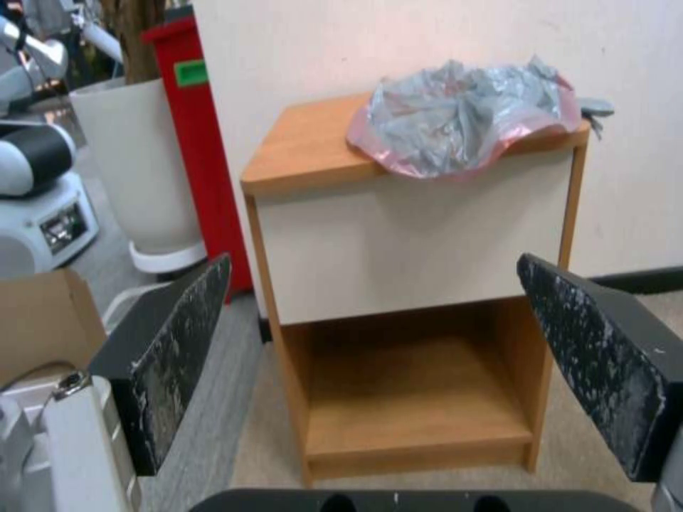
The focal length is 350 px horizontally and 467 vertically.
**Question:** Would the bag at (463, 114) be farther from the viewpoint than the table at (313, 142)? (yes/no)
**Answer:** no

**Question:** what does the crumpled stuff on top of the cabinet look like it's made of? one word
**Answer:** plastic

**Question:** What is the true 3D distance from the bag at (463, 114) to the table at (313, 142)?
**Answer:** approx 19.1 cm

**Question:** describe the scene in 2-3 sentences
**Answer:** A small wood-toned cabinet with a white front panel and an open lower shelf stands against a pale wall, with crumpled plastic on top. To the left are a tall red container, a large white planter and some white and black equipment. Dark gripper fingers reach in from both sides of the view.

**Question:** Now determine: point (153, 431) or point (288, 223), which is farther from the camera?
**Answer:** That's point (288, 223).

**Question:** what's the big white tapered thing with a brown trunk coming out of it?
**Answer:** a plant pot

